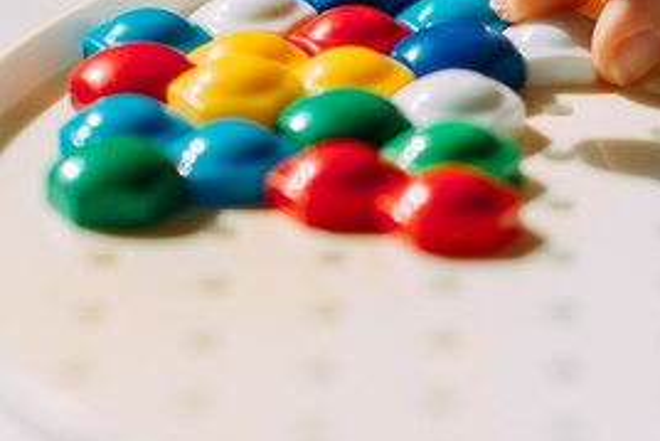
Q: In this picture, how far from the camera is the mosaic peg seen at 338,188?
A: Its depth is about 44.0 centimetres.
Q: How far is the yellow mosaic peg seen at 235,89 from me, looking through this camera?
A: Close to 46.6 centimetres.
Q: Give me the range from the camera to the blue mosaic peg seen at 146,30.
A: 48.9 centimetres from the camera.
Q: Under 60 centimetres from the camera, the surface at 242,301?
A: yep
